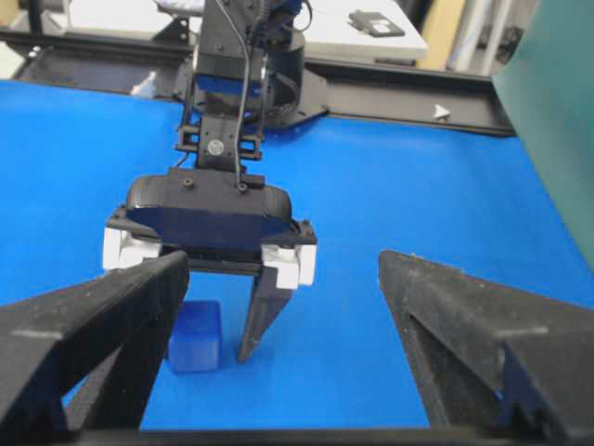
Relative to the spot at 267,267, the spot at 357,126 is further back by 0.392 meters.
Comparing how far the block near 194,335 and the spot at 98,241 are from the camera, the nearer is the block near 194,335.
Measured point to point, the spot at 357,126 and the block near 194,335 are 0.425 meters apart.
The distance between the lens and the black rail near 399,80 is 0.890 meters.
When the spot at 30,337 and the spot at 472,42 are compared by distance to the camera, the closer is the spot at 30,337.
